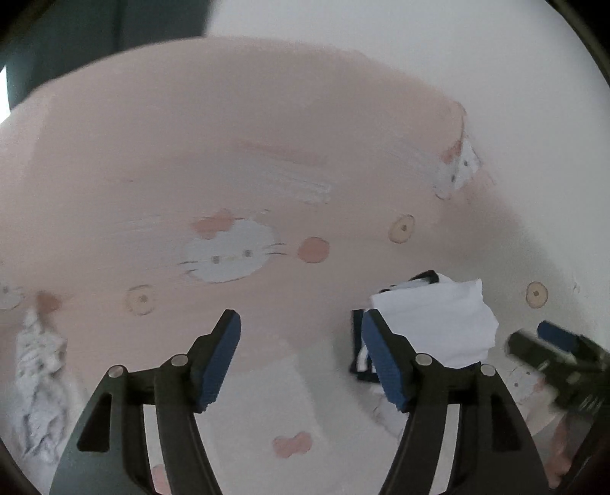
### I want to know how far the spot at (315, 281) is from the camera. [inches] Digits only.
20.4

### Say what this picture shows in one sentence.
It shows a two-fingered gripper over a pink and white cartoon cat sheet with a white and black cloth bundle and a crumpled greyish cloth on it.

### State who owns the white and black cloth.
I can't tell who owns it from the photo.

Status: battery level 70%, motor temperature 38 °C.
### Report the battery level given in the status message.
The battery level is 70%.

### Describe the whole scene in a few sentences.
A pale pink and white sheet printed with cartoon cat faces is spread over a wide surface that looks like a bed. A bundle of white and black cloth lies on it near the right finger of a dark gripper, and a crumpled greyish cloth lies at the left. Part of another dark gripper-like device shows at the right edge.

